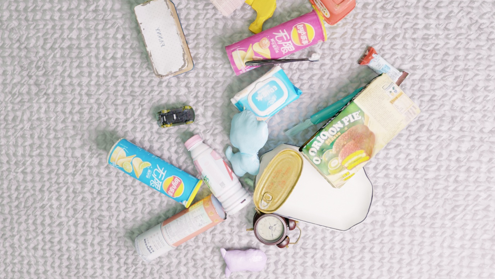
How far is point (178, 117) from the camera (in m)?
0.81
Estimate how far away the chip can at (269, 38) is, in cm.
77.0
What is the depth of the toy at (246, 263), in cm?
84.3
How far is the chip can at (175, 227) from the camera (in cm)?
83.3
